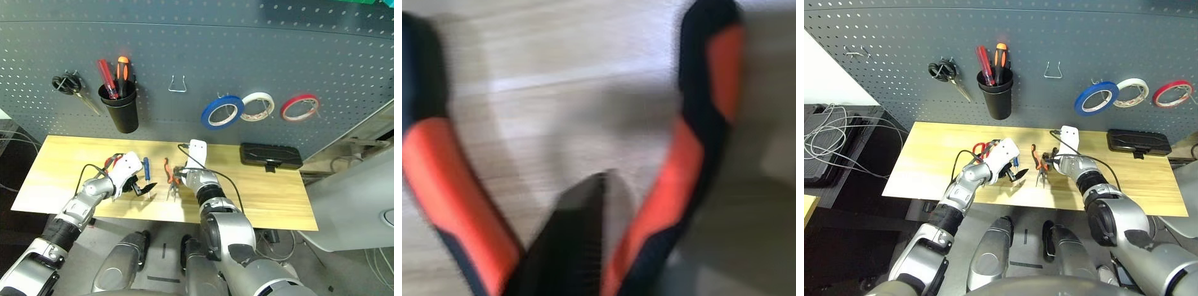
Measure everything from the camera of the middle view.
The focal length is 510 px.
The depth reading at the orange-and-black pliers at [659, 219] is 134 millimeters.
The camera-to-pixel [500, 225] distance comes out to 149 millimeters.
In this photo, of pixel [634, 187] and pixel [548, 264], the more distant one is pixel [634, 187].
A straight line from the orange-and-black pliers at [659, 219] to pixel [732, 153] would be 27 millimeters long.
